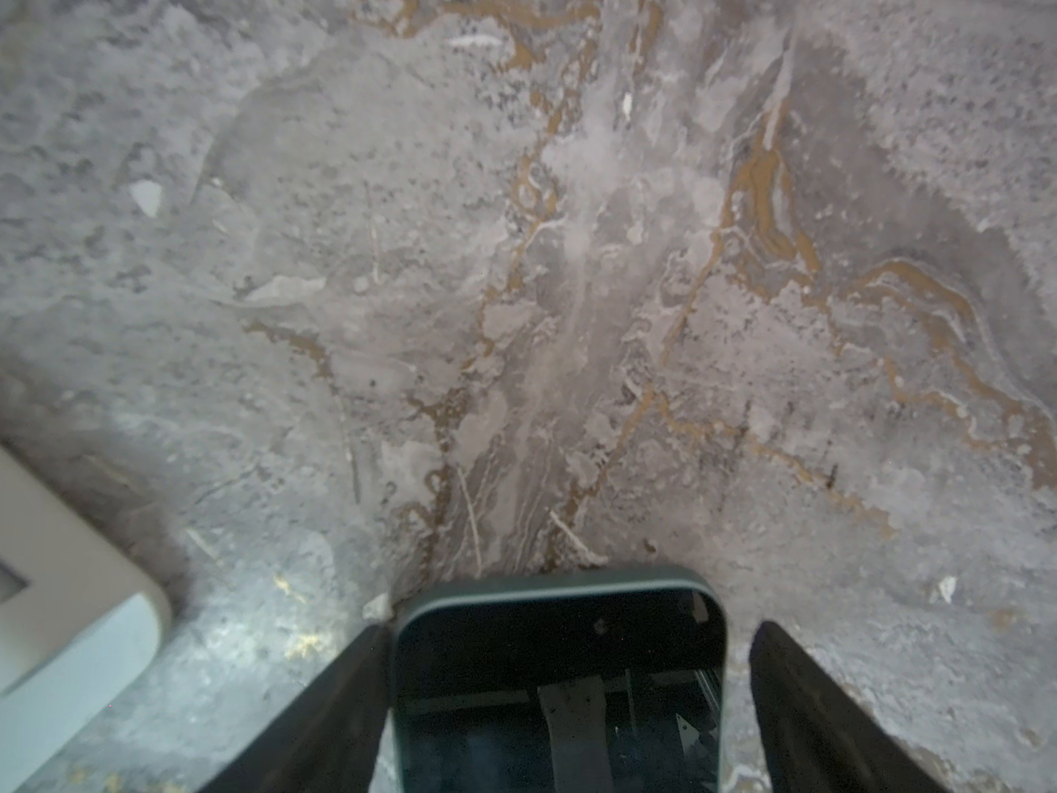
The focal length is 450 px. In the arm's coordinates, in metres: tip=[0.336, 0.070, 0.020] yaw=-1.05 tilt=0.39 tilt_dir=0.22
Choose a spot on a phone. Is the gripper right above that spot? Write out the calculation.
Phone: at (558, 677)
Where the gripper would land: (564, 649)
Gap right in the picture ≈ -0.001 m
Gap up in the picture ≈ -0.005 m
Picture right, in the arm's axes = (cos(yaw), sin(yaw)) = (cos(-1.05), sin(-1.05)) = (0.498, -0.867)
Picture up, in the arm's axes = (-sin(yaw), cos(yaw)) = (0.867, 0.498)
Move = gap right × picture right + gap up × picture up = -0.001 × (0.498, -0.867) + (-0.005) × (0.867, 0.498) = (-0.005, -0.002) m
Goal = tip + move = (0.336, 0.070) + (-0.005, -0.002) = (0.331, 0.068) m
Distance to move = √((-0.005)² + (-0.002)²) = 0.005 m
Lined up (within 0.02 m)? 0.005 < 0.02, so yes
